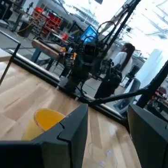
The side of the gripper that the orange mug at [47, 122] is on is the left.
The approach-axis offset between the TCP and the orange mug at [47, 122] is 16.5 centimeters.
